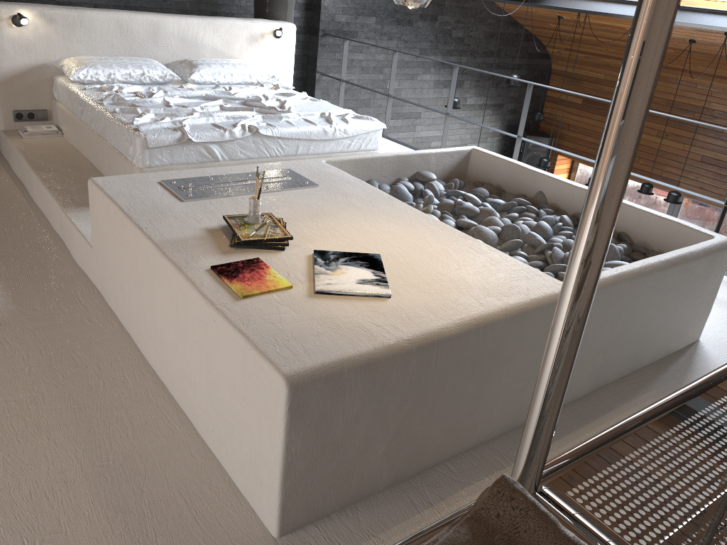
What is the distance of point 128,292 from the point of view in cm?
272

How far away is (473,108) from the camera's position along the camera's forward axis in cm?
975

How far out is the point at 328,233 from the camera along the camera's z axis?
8.64 ft

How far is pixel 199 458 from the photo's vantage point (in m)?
2.18

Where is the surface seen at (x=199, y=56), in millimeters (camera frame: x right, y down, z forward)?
(-1442, -1893, 5546)

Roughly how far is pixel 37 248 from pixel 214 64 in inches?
96.0

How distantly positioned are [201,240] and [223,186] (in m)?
0.66

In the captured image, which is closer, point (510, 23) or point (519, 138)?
point (519, 138)

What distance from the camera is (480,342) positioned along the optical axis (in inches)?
83.7

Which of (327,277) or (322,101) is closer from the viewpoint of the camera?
(327,277)

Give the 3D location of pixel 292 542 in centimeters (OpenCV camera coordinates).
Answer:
(-21, 82, 190)

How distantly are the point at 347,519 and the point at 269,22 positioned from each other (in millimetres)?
4988

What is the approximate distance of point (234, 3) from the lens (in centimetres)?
707

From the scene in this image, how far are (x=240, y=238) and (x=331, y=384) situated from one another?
0.85 m

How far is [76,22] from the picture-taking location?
4.88 meters

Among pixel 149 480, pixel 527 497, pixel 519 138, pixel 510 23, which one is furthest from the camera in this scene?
pixel 510 23

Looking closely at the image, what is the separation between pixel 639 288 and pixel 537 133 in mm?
8236

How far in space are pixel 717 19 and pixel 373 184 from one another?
4702mm

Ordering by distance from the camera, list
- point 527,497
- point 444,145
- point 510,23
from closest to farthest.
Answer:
point 527,497 < point 444,145 < point 510,23

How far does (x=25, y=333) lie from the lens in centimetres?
275

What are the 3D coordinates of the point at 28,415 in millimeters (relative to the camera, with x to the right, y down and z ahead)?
(-1211, 522, 2279)

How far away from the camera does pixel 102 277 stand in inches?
120

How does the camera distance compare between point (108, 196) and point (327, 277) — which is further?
point (108, 196)
